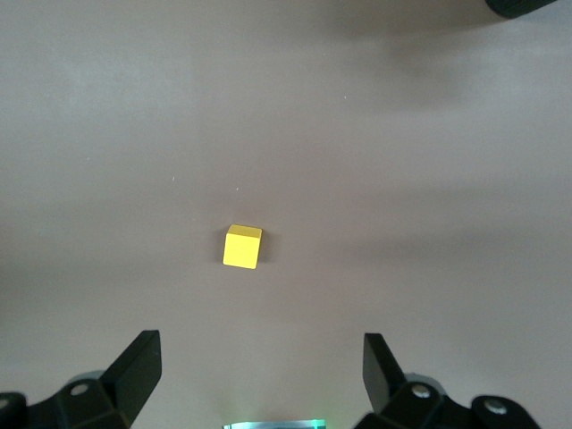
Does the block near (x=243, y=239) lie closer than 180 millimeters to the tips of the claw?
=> Nope.
